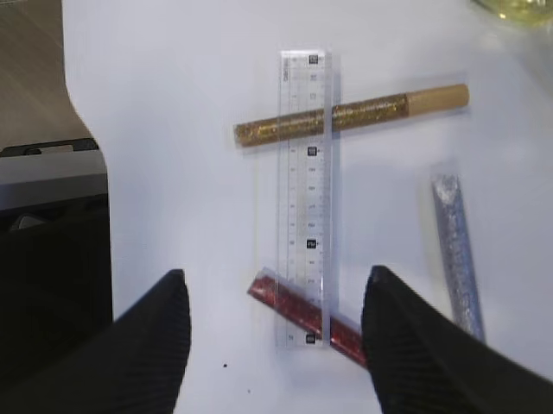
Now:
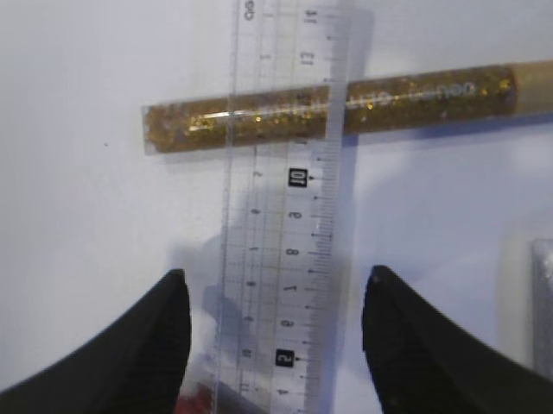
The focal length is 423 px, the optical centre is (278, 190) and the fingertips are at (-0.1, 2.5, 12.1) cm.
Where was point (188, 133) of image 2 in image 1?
[258, 136]
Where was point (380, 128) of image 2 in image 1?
[349, 127]
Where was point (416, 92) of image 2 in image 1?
[364, 108]
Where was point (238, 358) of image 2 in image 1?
[288, 246]
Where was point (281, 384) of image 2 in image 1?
[310, 258]
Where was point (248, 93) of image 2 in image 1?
[286, 114]
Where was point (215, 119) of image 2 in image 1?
[271, 128]
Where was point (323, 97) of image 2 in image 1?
[321, 113]
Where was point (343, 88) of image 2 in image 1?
[330, 109]
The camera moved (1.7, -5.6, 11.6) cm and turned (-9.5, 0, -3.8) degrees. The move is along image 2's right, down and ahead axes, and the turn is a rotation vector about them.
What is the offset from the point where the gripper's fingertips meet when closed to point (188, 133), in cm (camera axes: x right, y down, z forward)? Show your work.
Match in image 1: (258, 136)
Lens distortion: small
With the camera's turn undone = (258, 136) rotated by (9.5, 0, 3.8) degrees = (263, 61)
Parallax in x = 263 - 188 = 75 px
Pixels from centre = 263 - 278 = -15 px
Depth = (focal length * move right - pixels from centre * move ahead) / parallax = (423 * 1.7 - (-15) * 11.6) / 75 = (719.1 - (-174)) / 75 = 893.1 / 75 = 11.9 cm
Right of the camera = (x - centre x) * depth / focal length = (188 - 278) * 11.9 / 423 = -2.5 cm
Down from the camera = (y - centre y) * depth / focal length = (133 - 190) * 11.9 / 423 = -1.6 cm
Offset = (right, down, depth) - fingertips = (-2.5, -1.6, 11.9) - (-0.1, 2.5, 12.1) = (-2.4, -4.1, -0.2) cm
Between the fingers? no
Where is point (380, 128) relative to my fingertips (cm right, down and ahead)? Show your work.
Match in image 1: (349, 127)
Lens distortion: small
With the camera's turn undone = (349, 127) rotated by (9.5, 0, 3.8) degrees = (358, 58)
Parallax in y = 58 - 128 = -70 px
Pixels from centre = 58 - 190 = -132 px
Depth = (focal length * move down - pixels from centre * move ahead) / parallax = (423 * (-5.6) - (-132) * 11.6) / (-70) = (-2368.8 - (-1531.2)) / (-70) = -837.6 / (-70) = 12.0 cm
Right of the camera = (x - centre x) * depth / focal length = (380 - 278) * 12.0 / 423 = 2.9 cm
Down from the camera = (y - centre y) * depth / focal length = (128 - 190) * 12.0 / 423 = -1.8 cm
Offset = (right, down, depth) - fingertips = (2.9, -1.8, 12.0) - (-0.1, 2.5, 12.1) = (3.0, -4.3, -0.1) cm
Between the fingers? no
